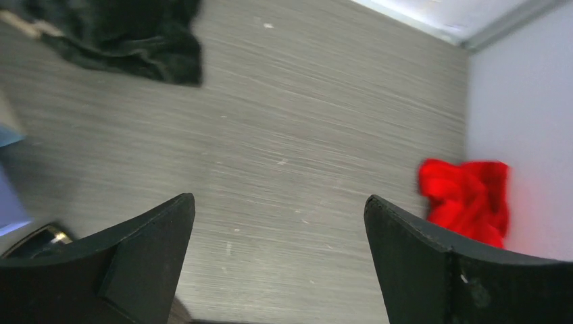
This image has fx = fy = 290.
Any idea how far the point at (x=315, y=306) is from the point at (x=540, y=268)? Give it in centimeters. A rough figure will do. 39 cm
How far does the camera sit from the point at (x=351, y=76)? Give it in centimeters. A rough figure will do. 48 cm
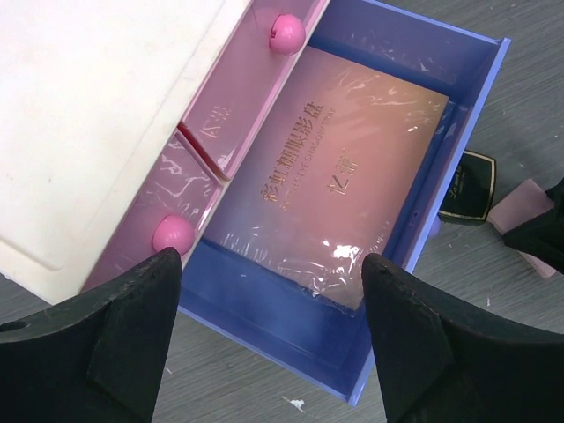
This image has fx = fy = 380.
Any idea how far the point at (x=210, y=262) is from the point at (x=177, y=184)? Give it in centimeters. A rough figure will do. 12 cm
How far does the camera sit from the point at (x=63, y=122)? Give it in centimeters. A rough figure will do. 15 cm
